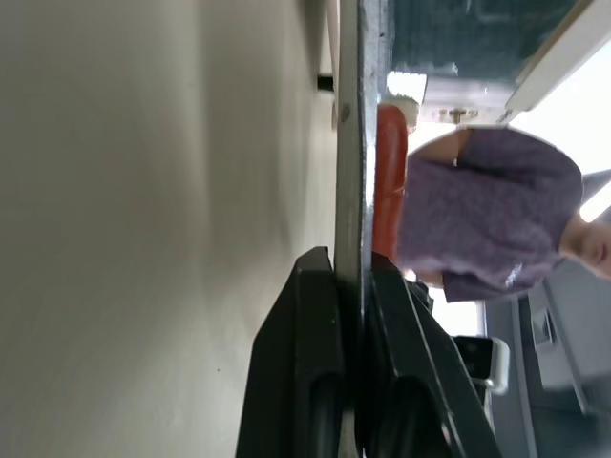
direct distance the spot at <458, 204>–the spot at <411, 312> (meters):
0.950
direct distance the spot at <520, 199>–the spot at <376, 261> (meters):
1.006
direct distance the spot at <354, 282>–the spot at <204, 251> (meters):
0.051
the spot at <354, 282>-to-spot at <204, 251> depth gap (meters):
0.035
closer: the spot at <520, 199> or the spot at <362, 183>:
spot at <362, 183>
camera-to-spot at <458, 204> distance (meters):
0.939
viewer distance to the spot at <376, 261> (meters):
0.077
